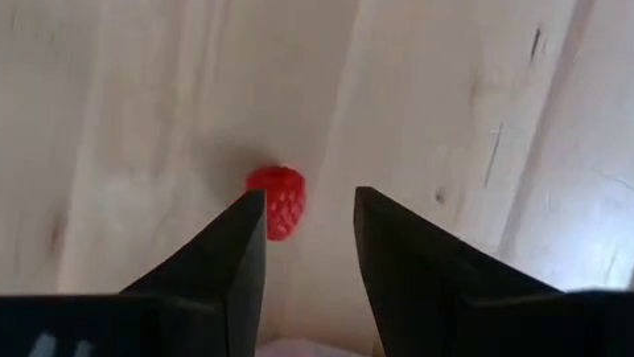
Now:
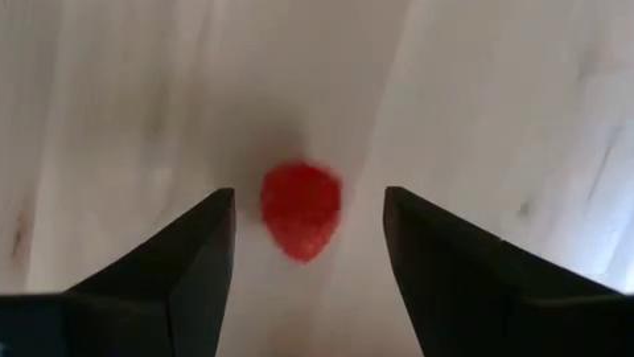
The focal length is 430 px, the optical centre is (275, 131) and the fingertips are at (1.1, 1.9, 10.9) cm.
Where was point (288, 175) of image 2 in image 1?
[264, 174]
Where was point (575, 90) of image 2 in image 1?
[466, 107]
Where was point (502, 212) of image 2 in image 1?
[425, 198]
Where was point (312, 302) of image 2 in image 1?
[287, 273]
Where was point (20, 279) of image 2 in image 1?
[56, 269]
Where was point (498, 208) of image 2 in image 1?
[422, 195]
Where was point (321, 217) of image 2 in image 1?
[291, 206]
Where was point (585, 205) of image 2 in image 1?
[482, 193]
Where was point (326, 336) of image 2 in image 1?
[299, 302]
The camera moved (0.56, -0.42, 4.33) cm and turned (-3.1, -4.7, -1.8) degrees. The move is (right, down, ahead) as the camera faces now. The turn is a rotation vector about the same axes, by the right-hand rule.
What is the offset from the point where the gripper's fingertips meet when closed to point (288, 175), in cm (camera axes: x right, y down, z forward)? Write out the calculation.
Match in image 1: (264, 174)
Lens distortion: small
Without the rotation = (264, 174) rotated by (3.1, 4.7, 1.8) degrees = (298, 151)
Shift in y = 151 - 175 = -24 px
Pixels from centre = 151 - 131 = 20 px
Depth = (focal length × move down - pixels from centre × move ahead) / shift = (430 × (-0.42) - 20 × 4.33) / (-24) = (-180.6 - 86.6) / (-24) = -267.2 / (-24) = 11.1 cm
Right of the camera = (x - centre x) × depth / focal length = (288 - 275) × 11.1 / 430 = 0.3 cm
Down from the camera = (y - centre y) × depth / focal length = (175 - 131) × 11.1 / 430 = 1.1 cm
From the fingertips = (right, down, depth) - fingertips = (0.3, 1.1, 11.1) - (1.1, 1.9, 10.9) = (-0.8, -0.8, 0.2) cm
Is that point where the fingertips would close? maybe
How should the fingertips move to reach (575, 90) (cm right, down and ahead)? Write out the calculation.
Match in image 1: (466, 107)
Lens distortion: small
Without the rotation = (466, 107) rotated by (3.1, 4.7, 1.8) degrees = (512, 89)
Shift in x = 512 - 575 = -63 px
Pixels from centre = 512 - 275 = 237 px
Depth = (focal length × move right - pixels from centre × move ahead) / shift = (430 × 0.56 - 237 × 4.33) / (-63) = (240.8 - 1026.21) / (-63) = -785.41 / (-63) = 12.5 cm
Right of the camera = (x - centre x) × depth / focal length = (575 - 275) × 12.5 / 430 = 8.7 cm
Down from the camera = (y - centre y) × depth / focal length = (90 - 131) × 12.5 / 430 = -1.2 cm
From the fingertips = (right, down, depth) - fingertips = (8.7, -1.2, 12.5) - (1.1, 1.9, 10.9) = (7.6, -3.1, 1.6) cm
Is that point where the fingertips would close? no
